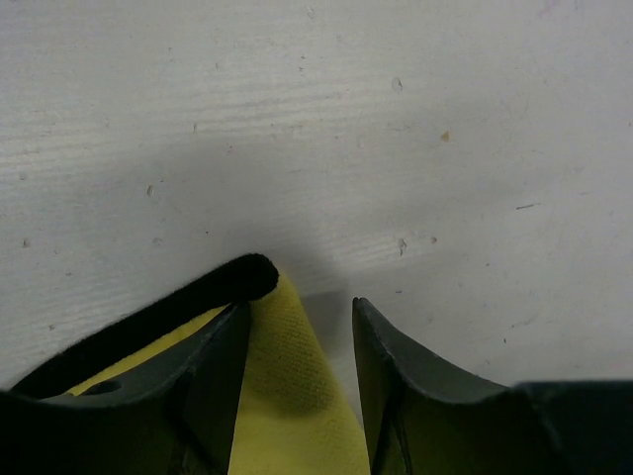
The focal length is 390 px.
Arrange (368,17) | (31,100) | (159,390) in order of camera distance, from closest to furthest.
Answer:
(159,390), (31,100), (368,17)

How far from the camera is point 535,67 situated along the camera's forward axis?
16.4cm

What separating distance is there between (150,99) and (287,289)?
8.4 cm

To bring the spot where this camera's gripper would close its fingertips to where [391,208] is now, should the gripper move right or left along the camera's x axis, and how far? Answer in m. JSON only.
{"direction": "right", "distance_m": 0.036}

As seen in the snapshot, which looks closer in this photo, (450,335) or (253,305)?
(253,305)

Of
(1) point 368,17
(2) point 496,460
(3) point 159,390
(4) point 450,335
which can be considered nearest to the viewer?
(2) point 496,460

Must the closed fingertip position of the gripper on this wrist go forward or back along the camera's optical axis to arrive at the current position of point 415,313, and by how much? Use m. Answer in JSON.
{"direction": "forward", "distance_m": 0.025}

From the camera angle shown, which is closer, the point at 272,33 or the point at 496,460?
the point at 496,460

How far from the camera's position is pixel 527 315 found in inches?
7.49

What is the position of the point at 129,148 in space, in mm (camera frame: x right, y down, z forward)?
(-67, -32, 131)

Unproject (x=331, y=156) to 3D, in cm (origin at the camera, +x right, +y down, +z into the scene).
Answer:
(0.3, -3.2, 15.0)

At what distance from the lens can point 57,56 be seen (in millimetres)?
121

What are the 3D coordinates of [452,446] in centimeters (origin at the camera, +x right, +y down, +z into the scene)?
(1.7, 2.8, 5.2)

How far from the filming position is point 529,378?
200 mm

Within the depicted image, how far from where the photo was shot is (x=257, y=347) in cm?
15.1

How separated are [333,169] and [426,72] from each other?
54 mm

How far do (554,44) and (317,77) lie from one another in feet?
0.348

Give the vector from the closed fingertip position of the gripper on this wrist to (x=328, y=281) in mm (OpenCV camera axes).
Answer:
(11, -8, 12)

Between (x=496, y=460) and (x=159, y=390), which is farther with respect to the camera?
(x=159, y=390)

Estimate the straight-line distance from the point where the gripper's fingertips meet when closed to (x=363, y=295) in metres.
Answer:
0.031

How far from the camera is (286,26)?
136 mm

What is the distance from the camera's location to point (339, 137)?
0.488ft

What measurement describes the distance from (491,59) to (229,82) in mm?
106

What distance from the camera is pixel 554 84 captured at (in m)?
0.167

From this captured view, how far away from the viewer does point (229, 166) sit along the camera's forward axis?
0.141 metres

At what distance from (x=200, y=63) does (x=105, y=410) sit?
11.8 cm

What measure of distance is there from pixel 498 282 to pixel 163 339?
150mm
